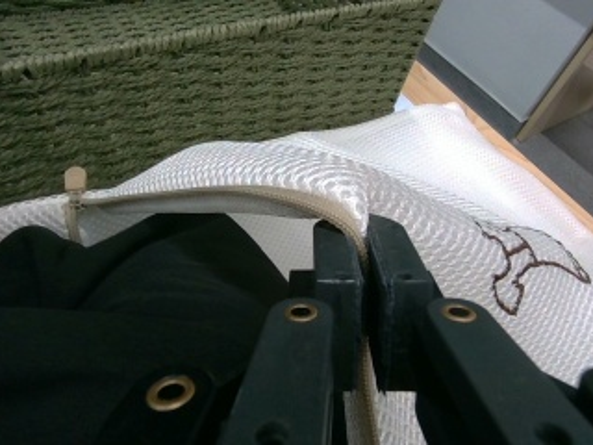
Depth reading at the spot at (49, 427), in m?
about 0.116 m

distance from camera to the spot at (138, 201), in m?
about 0.177 m

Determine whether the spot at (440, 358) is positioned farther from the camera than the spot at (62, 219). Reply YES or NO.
NO

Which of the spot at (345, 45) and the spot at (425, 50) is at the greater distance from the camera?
the spot at (425, 50)

